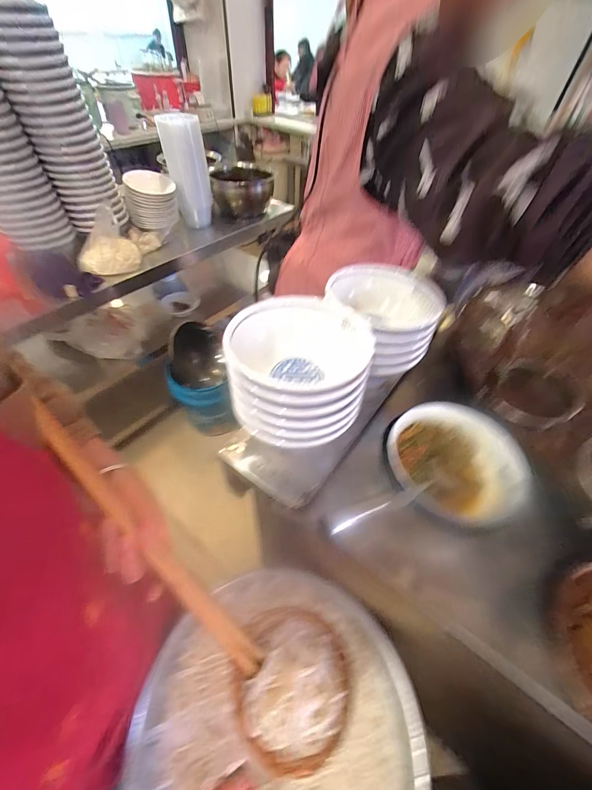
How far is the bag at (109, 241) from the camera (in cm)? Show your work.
Endpoints: (105, 203), (105, 277)
Physical size ~ 24.1 cm
Apparent size = 277 - 203 = 74 px
Focal length ~ 310 px
Depth = focal length * physical size / apparent size = 310 * 24.1 / 74 = 101.0 cm
